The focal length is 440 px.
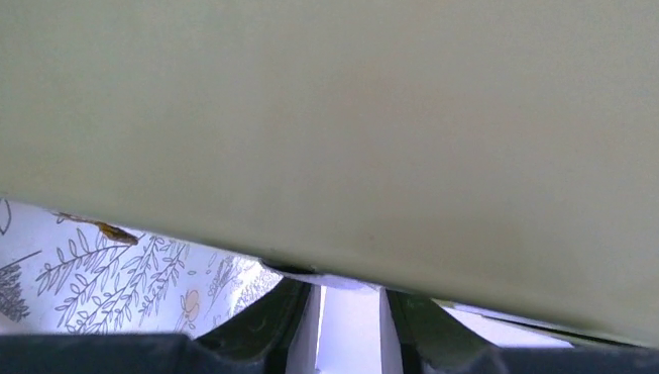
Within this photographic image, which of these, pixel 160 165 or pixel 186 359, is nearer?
pixel 186 359

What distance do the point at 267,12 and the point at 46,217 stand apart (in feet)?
0.261

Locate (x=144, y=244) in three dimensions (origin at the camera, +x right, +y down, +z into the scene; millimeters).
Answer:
(-62, 19, 150)

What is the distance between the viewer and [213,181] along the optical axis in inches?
2.61

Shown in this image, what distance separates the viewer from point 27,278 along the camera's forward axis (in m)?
0.107

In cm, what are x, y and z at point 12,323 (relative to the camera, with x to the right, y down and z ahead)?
(-6.9, 3.0, 9.6)

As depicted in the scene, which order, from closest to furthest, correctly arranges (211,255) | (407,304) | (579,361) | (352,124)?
1. (579,361)
2. (352,124)
3. (407,304)
4. (211,255)

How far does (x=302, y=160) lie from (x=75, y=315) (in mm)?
98

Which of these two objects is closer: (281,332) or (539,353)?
(539,353)

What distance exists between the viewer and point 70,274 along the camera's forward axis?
0.392 ft

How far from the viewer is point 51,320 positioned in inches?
4.57

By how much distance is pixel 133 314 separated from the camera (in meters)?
0.151

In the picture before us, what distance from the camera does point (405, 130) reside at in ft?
0.208

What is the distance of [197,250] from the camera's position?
0.187 metres

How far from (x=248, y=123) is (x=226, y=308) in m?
0.186

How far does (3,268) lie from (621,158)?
124 mm

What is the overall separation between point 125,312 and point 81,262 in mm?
32

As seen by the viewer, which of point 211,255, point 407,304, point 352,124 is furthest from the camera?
point 211,255

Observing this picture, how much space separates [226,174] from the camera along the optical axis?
6.6cm

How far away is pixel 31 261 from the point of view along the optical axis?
0.351 feet

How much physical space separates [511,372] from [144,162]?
0.191 feet

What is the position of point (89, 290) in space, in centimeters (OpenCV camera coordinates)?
(-7.0, 3.0, 12.8)

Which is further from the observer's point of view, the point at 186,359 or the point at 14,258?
the point at 14,258
